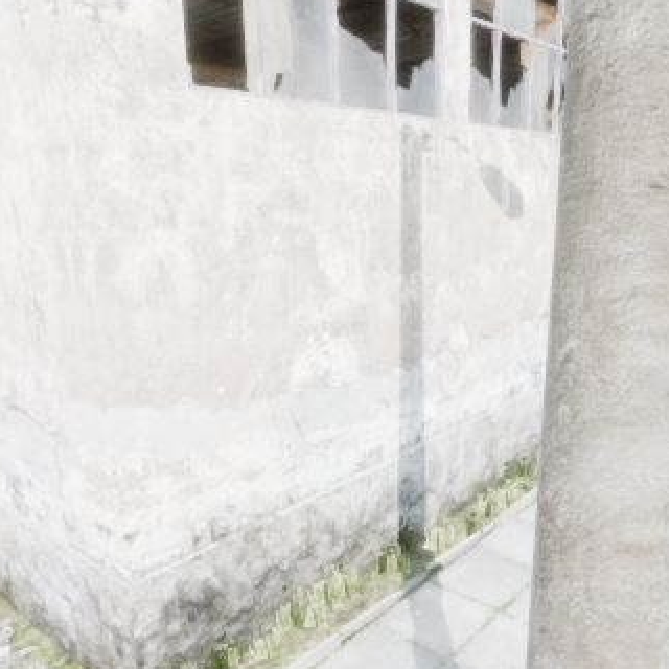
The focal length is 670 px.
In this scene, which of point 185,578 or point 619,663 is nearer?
point 619,663

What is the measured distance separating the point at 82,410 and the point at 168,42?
3031mm

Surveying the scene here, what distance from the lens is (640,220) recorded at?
5.22 ft

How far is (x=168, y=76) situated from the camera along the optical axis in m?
5.55

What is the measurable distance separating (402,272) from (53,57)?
416 cm

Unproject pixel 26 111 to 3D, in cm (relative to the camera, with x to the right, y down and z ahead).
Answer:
(-231, -169, 553)

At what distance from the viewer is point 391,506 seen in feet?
27.4

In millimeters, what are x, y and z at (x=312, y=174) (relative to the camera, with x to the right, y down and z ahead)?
(-173, -1567, 6742)

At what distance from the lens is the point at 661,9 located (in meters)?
1.50

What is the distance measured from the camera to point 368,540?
8117mm

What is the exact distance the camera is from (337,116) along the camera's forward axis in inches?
271

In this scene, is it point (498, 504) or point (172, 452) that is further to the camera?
point (498, 504)

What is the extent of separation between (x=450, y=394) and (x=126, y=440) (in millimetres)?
4661

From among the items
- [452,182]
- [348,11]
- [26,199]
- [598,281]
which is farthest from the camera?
[348,11]

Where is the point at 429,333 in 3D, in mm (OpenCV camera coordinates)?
(1257, -3, 8469)

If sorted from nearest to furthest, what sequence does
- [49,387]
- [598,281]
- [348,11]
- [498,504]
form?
[598,281], [49,387], [498,504], [348,11]

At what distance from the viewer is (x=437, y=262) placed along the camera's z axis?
840 cm

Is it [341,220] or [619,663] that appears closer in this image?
[619,663]

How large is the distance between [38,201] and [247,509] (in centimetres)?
329

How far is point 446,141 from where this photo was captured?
8210 mm

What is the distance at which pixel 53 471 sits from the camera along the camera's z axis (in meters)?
6.48

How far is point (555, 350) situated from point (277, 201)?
4943 mm

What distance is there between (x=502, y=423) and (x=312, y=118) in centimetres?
569
